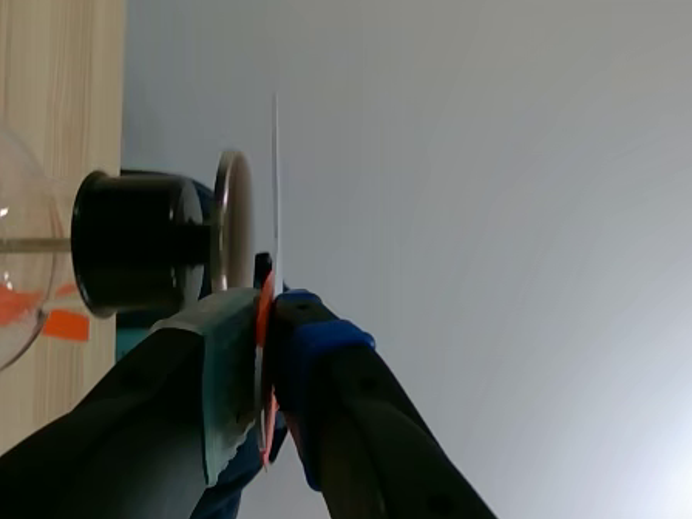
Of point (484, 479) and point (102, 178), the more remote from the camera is point (484, 479).
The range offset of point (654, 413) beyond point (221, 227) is 1204 mm.
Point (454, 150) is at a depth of 1005 mm.
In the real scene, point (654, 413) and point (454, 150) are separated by 803 mm, point to point.
